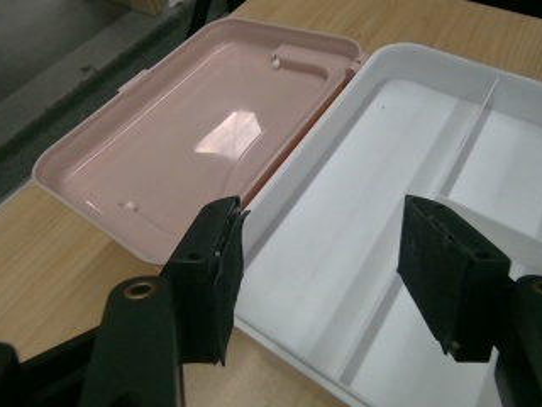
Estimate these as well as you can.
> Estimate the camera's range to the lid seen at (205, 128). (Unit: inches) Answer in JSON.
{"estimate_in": 11.1}
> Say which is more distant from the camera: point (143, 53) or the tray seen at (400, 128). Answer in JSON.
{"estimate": "point (143, 53)"}
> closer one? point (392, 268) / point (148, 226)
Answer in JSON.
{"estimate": "point (392, 268)"}
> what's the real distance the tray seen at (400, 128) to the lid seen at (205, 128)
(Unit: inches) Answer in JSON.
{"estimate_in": 5.6}
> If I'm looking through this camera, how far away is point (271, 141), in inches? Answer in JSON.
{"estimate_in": 10.3}
